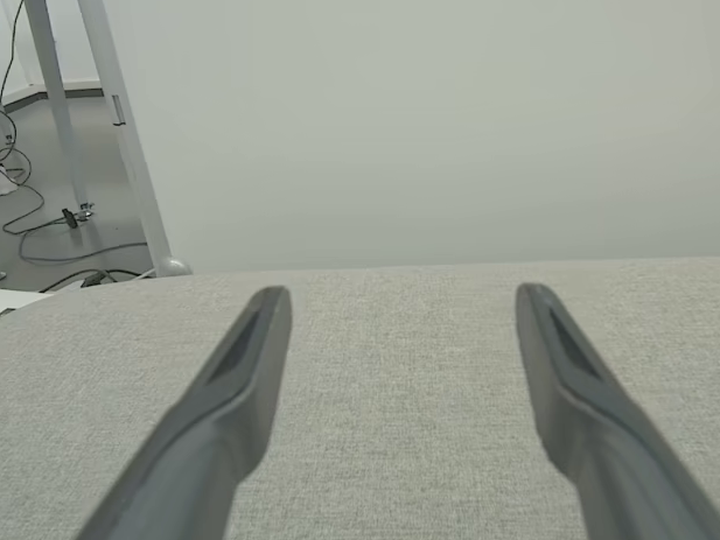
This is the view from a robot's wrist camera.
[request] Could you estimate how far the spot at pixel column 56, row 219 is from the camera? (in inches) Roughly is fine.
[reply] 61 inches.
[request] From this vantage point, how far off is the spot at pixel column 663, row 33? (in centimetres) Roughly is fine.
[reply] 53 centimetres.
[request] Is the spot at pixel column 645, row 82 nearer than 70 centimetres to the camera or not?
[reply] Yes.
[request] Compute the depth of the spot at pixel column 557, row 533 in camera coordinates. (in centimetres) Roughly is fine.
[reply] 23 centimetres.
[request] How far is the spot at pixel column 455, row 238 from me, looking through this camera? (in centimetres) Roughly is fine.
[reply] 68 centimetres.
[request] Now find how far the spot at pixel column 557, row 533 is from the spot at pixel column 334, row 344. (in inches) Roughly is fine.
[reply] 7 inches.
